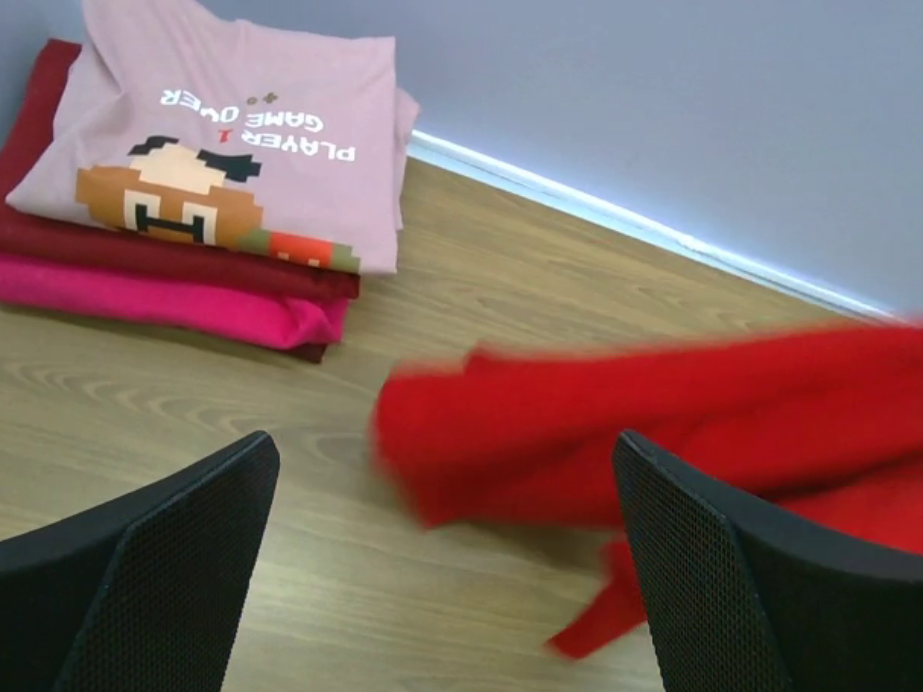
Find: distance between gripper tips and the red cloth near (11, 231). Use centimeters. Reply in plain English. Distance from the fingertips to the red cloth near (11, 231): 38.2 cm.
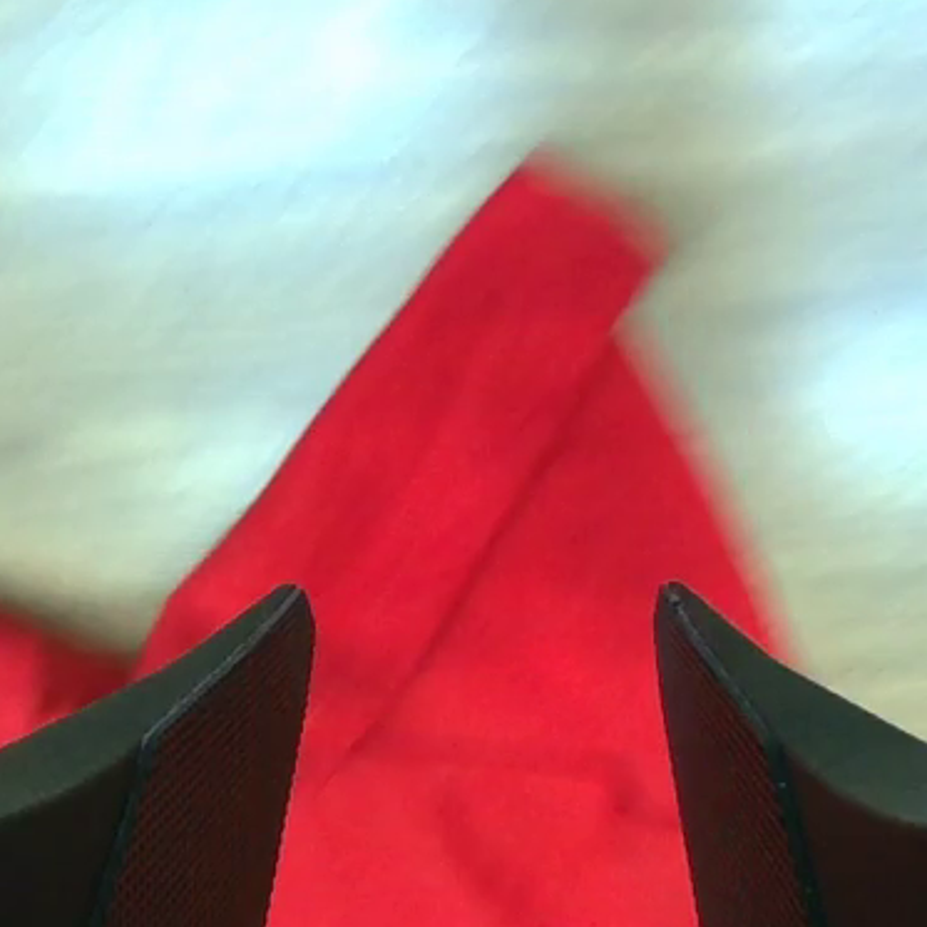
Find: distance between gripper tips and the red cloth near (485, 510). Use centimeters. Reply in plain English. Distance from the fingertips to the red cloth near (485, 510): 7.2 cm.
